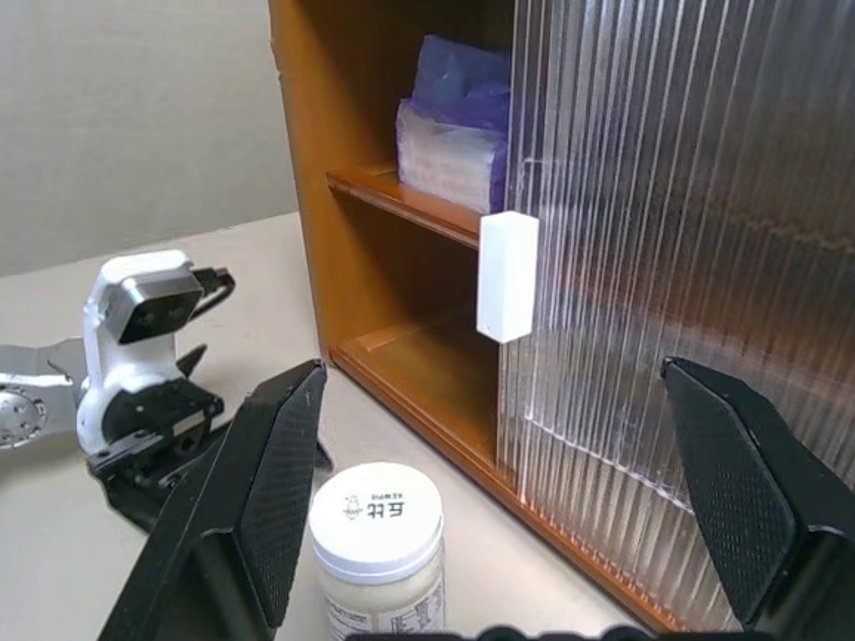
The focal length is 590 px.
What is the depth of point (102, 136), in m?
0.84
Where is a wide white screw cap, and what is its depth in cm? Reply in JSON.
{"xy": [377, 551], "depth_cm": 19.4}
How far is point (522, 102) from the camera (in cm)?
21.4
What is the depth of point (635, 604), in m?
0.25
